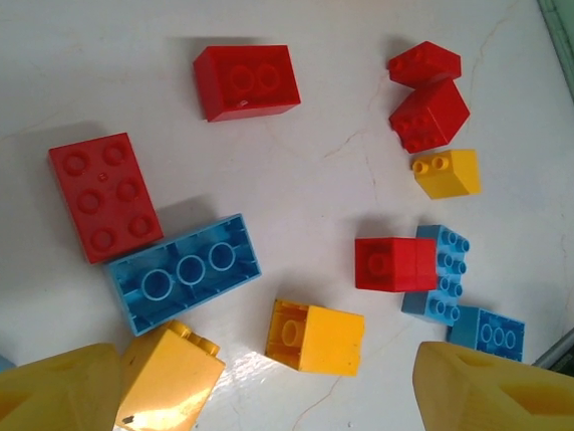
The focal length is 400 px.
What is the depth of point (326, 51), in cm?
25.3
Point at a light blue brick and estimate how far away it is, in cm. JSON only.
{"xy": [185, 271], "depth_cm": 17.6}
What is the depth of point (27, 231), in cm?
16.1
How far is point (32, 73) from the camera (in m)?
0.167
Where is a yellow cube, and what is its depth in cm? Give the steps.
Location: (315, 336)
Endpoints: (267, 331), (361, 348)
Apparent span = sqrt((361 - 267)^2 + (348 - 331)^2) = 96 px
Physical span: about 5.0 cm
Distance from the camera = focal length * physical span / apparent span = 400 * 5.0 / 96 = 20.8 cm
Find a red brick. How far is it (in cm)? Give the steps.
Location: (245, 81)
Endpoints: (196, 85), (294, 74)
Apparent span = sqrt((294 - 196)^2 + (85 - 74)^2) = 99 px
Physical span: about 5.2 cm
Distance from the camera = focal length * physical span / apparent span = 400 * 5.2 / 99 = 21.0 cm
